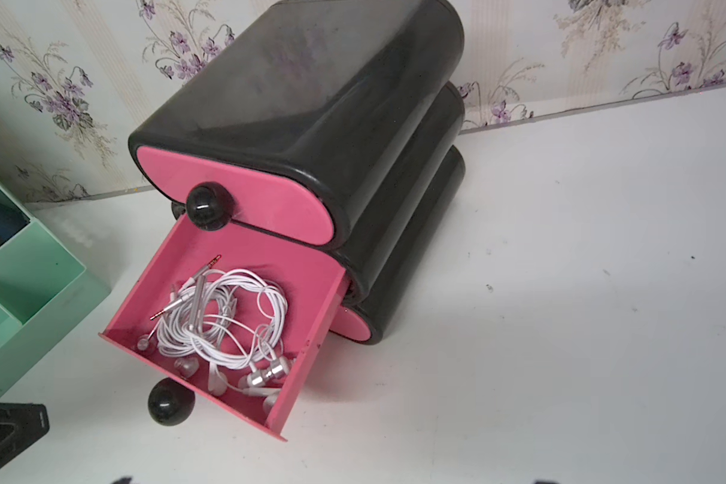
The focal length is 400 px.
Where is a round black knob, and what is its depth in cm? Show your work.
Location: (209, 200)
Endpoints: (193, 223), (226, 190)
Apparent span = sqrt((226 - 193)^2 + (223 - 190)^2) = 47 px
Physical span: about 3.0 cm
Distance = focal length * physical span / apparent span = 400 * 3.0 / 47 = 25.5 cm
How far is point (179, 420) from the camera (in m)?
0.274
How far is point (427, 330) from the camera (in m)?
0.345
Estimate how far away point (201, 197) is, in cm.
26.1
